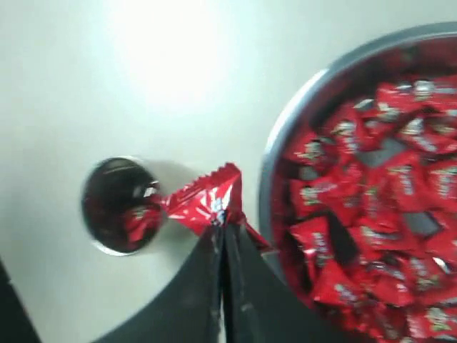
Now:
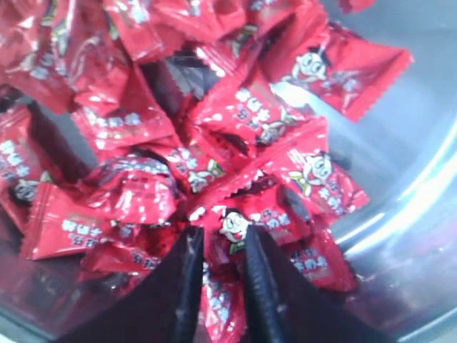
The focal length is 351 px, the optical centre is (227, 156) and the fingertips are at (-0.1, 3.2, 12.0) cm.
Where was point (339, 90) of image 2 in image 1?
out of view
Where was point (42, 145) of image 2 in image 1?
[330, 239]
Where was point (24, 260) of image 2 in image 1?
[310, 298]
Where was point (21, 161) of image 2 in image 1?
[323, 244]
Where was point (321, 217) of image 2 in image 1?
out of view
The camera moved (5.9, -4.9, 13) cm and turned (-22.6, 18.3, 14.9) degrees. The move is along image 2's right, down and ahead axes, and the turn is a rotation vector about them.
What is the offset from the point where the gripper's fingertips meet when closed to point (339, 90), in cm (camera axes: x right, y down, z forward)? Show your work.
Match in image 1: out of view, so can't triangulate
Depth ≈ 11.9 cm
Right of the camera = (x - centre x) · depth / focal length = (339 - 227) · 11.9 / 351 = 3.8 cm
Down from the camera = (y - centre y) · depth / focal length = (90 - 156) · 11.9 / 351 = -2.2 cm
Offset = (right, down, depth) - fingertips = (3.8, -2.2, 11.9) - (-0.1, 3.2, 12.0) = (3.9, -5.4, -0.1) cm
Between the fingers? no
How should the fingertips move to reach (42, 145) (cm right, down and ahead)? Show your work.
Match in image 1: (330, 239)
Lens distortion: small
Without the rotation = (330, 239) rotated by (22.6, -18.3, -14.9) degrees = (214, 85)
Parallax in x = 214 - 42 = 172 px
Pixels from centre = 214 - 227 = -13 px
Depth = (focal length · move right - pixels from centre · move ahead) / parallax = (351 · 5.9 - (-13) · 13) / 172 = (2070.9 - (-169)) / 172 = 2239.9 / 172 = 13.0 cm
Right of the camera = (x - centre x) · depth / focal length = (42 - 227) · 13.0 / 351 = -6.9 cm
Down from the camera = (y - centre y) · depth / focal length = (145 - 156) · 13.0 / 351 = -0.4 cm
Offset = (right, down, depth) - fingertips = (-6.9, -0.4, 13.0) - (-0.1, 3.2, 12.0) = (-6.8, -3.6, 1.0) cm
Between the fingers? no
